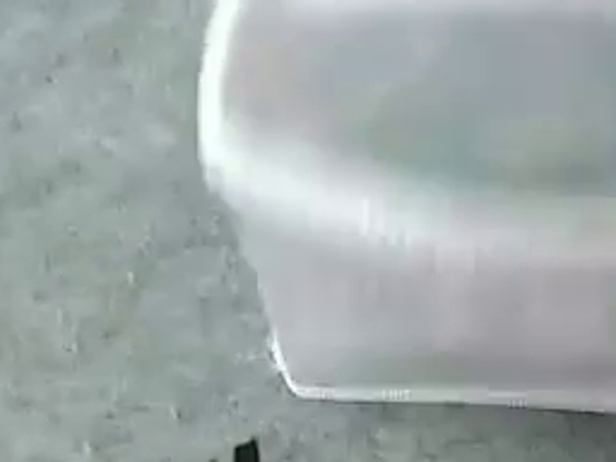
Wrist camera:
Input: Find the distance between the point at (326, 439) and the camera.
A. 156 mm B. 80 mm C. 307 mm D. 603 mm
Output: C
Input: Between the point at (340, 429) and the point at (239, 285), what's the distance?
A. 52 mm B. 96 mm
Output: A
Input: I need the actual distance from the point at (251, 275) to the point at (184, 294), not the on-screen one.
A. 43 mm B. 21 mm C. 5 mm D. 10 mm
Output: B
